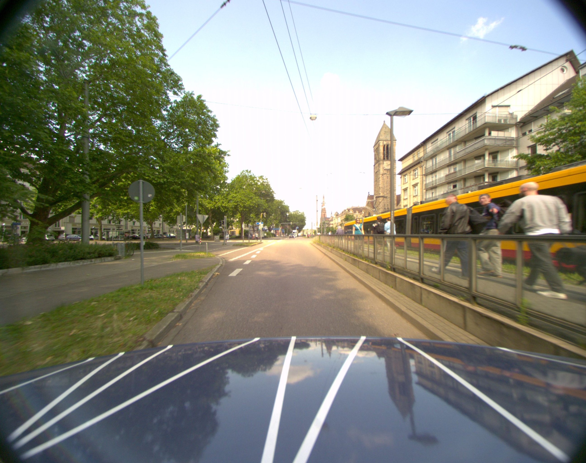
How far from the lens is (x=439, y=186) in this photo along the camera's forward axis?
3501 cm

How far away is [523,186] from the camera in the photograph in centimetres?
752

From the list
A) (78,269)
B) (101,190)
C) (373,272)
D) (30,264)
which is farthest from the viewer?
(101,190)

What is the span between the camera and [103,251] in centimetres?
1012

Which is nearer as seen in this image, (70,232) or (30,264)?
(30,264)

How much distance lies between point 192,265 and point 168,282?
4.01 metres

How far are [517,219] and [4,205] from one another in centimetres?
1296

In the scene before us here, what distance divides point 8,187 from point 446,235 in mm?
11911

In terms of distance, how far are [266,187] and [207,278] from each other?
154ft

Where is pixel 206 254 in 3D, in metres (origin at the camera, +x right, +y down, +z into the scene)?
(-6.67, 1.57, 15.69)

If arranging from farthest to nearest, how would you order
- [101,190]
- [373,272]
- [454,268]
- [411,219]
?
[101,190] > [411,219] > [373,272] > [454,268]

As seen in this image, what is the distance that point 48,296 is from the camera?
5.02 metres

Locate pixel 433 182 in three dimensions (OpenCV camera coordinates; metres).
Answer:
(24.16, -8.80, 35.59)

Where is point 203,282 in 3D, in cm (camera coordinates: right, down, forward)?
(-292, 156, 662)

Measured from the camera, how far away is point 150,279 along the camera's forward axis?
23.6 ft

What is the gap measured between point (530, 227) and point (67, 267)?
14.1m

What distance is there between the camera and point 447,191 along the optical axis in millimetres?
32386

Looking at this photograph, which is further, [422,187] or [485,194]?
[422,187]

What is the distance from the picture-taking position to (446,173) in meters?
33.3

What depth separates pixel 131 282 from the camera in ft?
21.9

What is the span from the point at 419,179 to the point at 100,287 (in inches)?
1862

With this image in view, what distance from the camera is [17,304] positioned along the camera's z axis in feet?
14.5

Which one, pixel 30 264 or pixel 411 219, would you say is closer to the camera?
pixel 30 264
